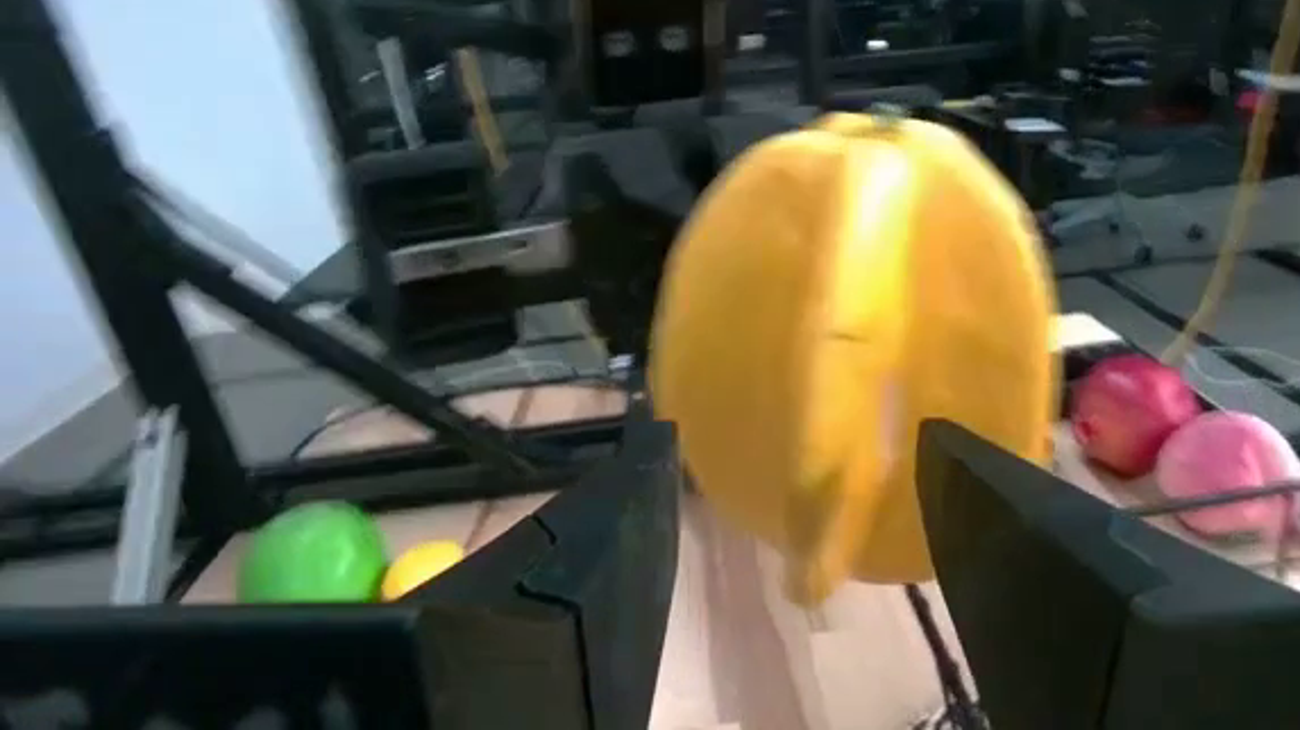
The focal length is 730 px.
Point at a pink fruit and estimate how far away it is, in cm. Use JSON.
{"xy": [1130, 404], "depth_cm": 48.0}
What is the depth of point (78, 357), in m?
2.661
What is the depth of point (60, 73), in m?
0.424
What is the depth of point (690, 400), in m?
0.143
